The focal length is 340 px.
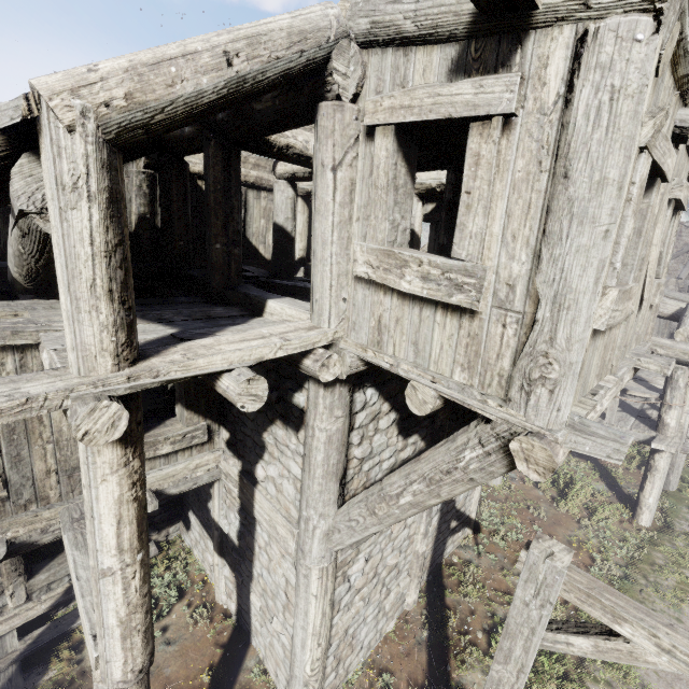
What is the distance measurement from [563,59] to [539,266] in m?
1.21

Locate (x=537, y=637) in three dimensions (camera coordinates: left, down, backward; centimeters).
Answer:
(-165, 251, -295)

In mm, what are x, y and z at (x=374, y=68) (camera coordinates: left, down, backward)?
(-260, -2428, -3029)

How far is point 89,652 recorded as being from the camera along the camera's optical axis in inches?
131

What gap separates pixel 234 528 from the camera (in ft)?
19.7

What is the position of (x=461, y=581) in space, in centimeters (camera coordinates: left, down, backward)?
(-248, 505, -732)

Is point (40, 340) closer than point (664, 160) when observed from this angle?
No

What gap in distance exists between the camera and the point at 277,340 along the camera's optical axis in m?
3.21

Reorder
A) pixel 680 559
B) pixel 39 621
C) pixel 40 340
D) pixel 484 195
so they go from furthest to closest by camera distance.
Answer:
pixel 680 559, pixel 39 621, pixel 40 340, pixel 484 195

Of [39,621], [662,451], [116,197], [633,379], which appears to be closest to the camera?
[116,197]

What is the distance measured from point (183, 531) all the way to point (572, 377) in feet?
30.3

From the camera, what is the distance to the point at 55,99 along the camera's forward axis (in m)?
1.83

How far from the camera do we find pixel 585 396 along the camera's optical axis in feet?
9.77

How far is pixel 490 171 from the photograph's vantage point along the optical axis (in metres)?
2.42

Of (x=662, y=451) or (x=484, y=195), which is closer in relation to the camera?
(x=484, y=195)

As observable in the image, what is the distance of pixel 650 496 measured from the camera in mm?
9023

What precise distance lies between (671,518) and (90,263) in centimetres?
1398

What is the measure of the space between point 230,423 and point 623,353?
5634 mm

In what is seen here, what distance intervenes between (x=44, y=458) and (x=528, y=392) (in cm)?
558

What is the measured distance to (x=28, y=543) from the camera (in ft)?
14.5

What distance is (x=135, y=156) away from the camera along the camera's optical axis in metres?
5.91

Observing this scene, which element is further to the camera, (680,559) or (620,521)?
(620,521)

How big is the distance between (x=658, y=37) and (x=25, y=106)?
11.0 feet
